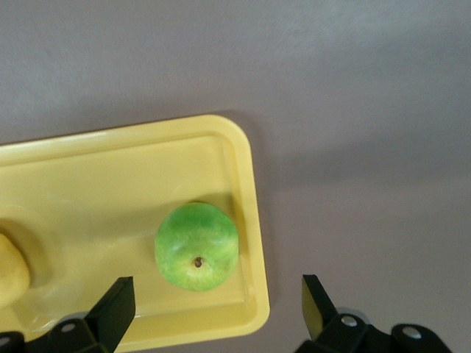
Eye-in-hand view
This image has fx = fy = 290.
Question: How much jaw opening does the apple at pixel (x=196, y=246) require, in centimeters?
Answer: I'd say 8 cm.

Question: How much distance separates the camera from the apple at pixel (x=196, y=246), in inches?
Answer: 10 in or so.

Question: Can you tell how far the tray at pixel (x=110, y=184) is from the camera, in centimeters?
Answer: 29 cm.

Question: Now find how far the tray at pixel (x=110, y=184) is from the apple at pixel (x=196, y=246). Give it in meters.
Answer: Around 0.11 m.

